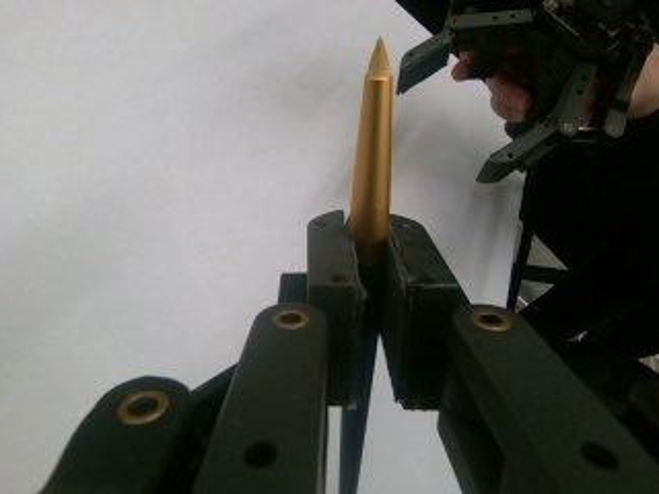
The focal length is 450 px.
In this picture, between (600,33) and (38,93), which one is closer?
(38,93)

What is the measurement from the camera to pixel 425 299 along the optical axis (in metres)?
0.079

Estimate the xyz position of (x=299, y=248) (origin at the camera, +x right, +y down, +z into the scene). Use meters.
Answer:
(-0.017, 0.001, 0.245)

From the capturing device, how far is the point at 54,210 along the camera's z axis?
0.597 feet

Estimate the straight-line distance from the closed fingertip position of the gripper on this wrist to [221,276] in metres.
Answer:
0.115

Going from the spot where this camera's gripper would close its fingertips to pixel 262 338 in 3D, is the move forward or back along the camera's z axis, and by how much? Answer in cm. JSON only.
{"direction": "back", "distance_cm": 4.3}

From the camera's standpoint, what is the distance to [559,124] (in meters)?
0.233

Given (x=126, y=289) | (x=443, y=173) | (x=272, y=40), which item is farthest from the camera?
(x=443, y=173)

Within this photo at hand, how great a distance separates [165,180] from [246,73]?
0.109 metres

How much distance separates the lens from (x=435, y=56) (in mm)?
260

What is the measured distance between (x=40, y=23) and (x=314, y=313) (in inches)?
9.37

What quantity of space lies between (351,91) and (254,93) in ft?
0.295

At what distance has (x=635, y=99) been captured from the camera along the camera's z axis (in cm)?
28.6

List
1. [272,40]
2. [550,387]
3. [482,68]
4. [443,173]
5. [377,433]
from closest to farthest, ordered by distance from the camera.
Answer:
[550,387] < [377,433] < [482,68] < [272,40] < [443,173]

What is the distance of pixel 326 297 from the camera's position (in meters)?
0.079

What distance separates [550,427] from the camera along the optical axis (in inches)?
2.06

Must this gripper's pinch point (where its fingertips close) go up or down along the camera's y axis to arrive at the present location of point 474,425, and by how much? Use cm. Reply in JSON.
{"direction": "down", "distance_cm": 2.6}

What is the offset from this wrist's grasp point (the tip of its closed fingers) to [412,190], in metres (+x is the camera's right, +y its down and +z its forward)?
(0.054, -0.043, 0.215)

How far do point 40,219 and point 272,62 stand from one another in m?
0.191

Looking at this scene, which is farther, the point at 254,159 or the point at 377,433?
the point at 254,159

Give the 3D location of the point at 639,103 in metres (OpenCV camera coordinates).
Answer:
(0.200, -0.092, 0.292)

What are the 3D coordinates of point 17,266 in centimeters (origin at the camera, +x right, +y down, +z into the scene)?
(-11.8, 0.7, 16.5)

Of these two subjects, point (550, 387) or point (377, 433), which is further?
point (377, 433)

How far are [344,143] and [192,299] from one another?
16.4cm

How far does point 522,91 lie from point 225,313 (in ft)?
0.777

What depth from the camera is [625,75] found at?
0.778 feet

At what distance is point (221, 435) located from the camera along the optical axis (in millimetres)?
51
